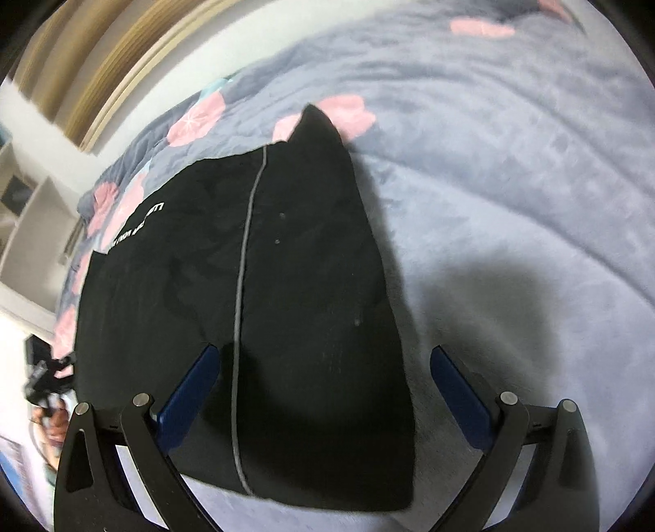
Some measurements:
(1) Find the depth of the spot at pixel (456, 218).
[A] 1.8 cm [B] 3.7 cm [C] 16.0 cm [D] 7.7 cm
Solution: C
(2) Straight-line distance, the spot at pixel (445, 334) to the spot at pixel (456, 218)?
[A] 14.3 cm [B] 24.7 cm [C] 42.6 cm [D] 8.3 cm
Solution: D
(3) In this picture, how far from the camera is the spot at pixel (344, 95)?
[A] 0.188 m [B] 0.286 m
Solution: B
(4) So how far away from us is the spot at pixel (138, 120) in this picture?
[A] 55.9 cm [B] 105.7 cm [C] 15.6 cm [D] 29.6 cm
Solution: A
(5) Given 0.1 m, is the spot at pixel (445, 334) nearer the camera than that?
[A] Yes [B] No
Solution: B
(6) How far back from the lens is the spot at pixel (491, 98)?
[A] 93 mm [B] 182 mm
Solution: B
